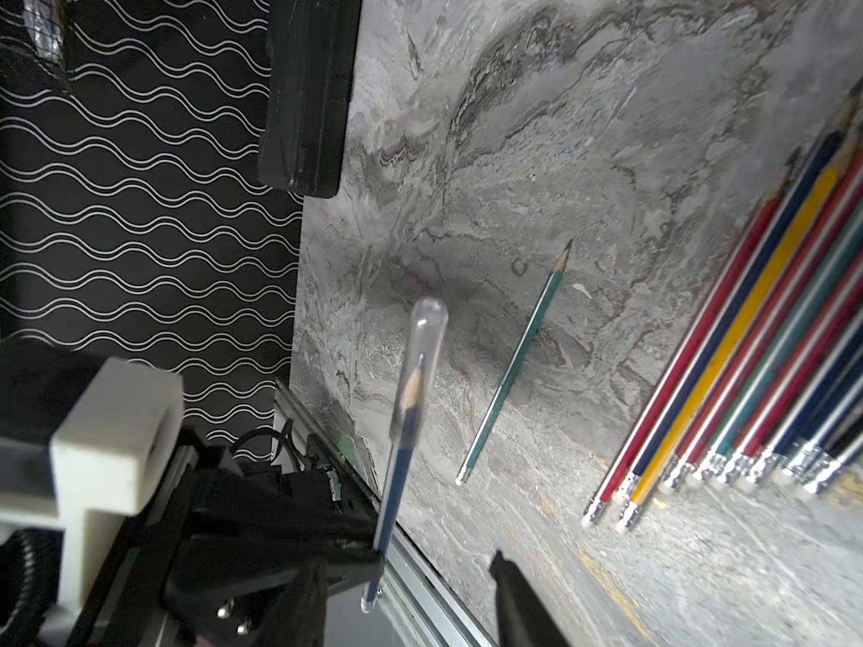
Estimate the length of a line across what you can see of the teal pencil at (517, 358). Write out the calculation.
True span ≈ 18.3 cm
Edge pixels: (460, 483), (572, 239)
Span in the image = √((572 - 460)² + (483 - 239)²) = 268 px
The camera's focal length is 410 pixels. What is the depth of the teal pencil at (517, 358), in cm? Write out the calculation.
Depth = focal length · true span / span in the image = 410 · 18.3 / 268 = 28.0 cm
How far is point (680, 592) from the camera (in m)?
0.191
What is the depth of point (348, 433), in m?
0.498
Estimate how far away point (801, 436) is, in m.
0.153
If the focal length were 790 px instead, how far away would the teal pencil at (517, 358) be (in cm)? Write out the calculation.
Depth = focal length · true span / span in the image = 790 · 18.3 / 268 = 53.9 cm
